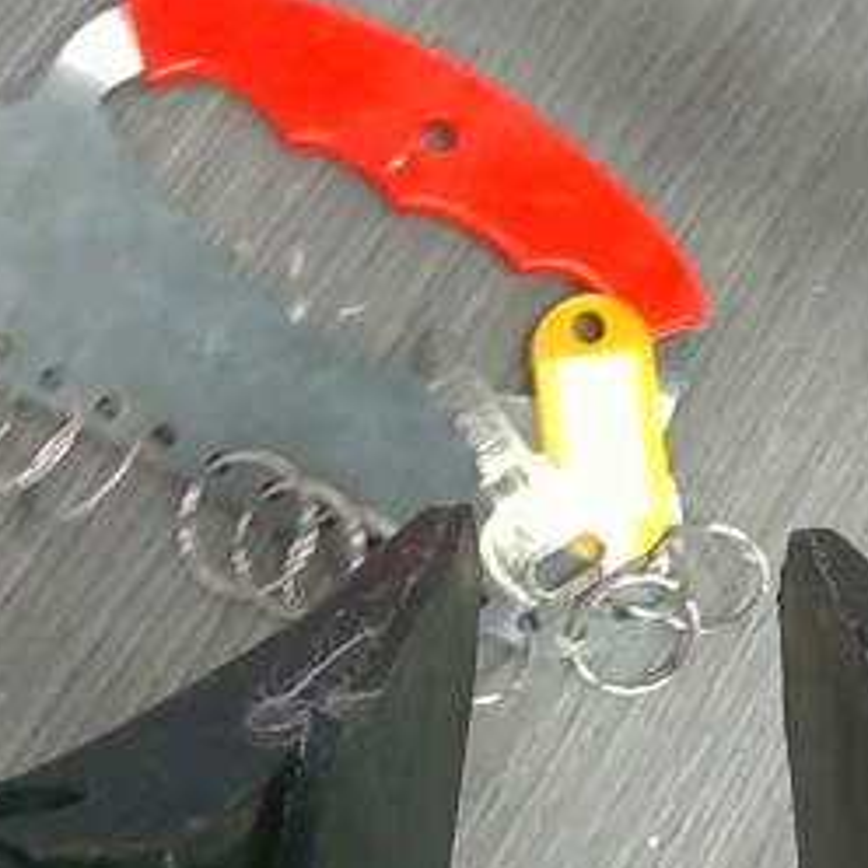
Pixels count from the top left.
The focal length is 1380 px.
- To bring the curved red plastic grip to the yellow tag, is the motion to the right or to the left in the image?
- right
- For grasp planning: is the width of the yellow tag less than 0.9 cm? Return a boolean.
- false
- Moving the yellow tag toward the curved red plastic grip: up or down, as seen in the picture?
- up
